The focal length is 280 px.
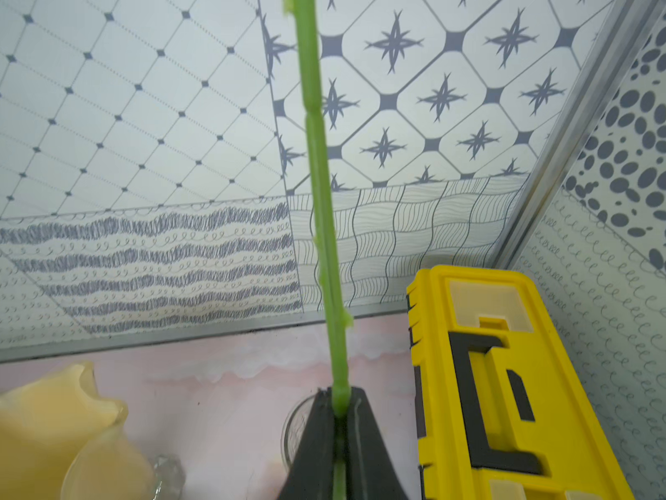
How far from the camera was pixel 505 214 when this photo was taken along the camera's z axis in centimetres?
49.0

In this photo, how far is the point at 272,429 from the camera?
44.1cm

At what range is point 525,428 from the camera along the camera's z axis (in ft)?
0.904

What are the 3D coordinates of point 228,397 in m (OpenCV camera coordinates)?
(-0.174, 0.228, 0.474)

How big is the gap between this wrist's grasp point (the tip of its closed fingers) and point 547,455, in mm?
287

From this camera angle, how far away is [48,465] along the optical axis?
0.285 meters

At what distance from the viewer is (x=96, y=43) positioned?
0.270 meters

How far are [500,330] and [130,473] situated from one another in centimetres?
43.5

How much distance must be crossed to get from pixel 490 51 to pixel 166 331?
2.240 feet

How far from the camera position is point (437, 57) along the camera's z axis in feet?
1.034

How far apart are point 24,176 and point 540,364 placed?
0.647m

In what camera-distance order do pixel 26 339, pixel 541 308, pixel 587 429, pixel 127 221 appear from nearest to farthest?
pixel 587 429 → pixel 541 308 → pixel 127 221 → pixel 26 339

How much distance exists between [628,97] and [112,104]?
1.940ft

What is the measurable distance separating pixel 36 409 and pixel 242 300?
29.9cm

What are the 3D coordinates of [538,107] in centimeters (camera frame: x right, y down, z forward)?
(27.7, -17.9, 36.8)

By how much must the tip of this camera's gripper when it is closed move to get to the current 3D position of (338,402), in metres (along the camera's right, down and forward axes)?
(0.000, -0.008, -0.014)

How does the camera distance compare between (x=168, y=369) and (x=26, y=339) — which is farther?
(x=26, y=339)

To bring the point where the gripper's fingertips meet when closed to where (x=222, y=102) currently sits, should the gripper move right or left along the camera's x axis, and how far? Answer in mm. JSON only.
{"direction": "left", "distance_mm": 128}

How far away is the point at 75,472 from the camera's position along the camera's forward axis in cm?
21.6

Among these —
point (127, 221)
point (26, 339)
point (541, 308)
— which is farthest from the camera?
point (26, 339)

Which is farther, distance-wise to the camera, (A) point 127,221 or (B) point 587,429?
(A) point 127,221

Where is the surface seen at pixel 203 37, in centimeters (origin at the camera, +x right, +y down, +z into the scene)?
(-12.9, -19.8, 27.7)

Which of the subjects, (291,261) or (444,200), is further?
(291,261)

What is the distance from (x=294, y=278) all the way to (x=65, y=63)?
1.264ft

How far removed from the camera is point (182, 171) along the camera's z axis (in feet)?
1.195

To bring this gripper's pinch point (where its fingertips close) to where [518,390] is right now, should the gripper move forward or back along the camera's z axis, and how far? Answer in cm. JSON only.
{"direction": "forward", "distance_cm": 20.3}

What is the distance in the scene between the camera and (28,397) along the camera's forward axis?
26.5cm
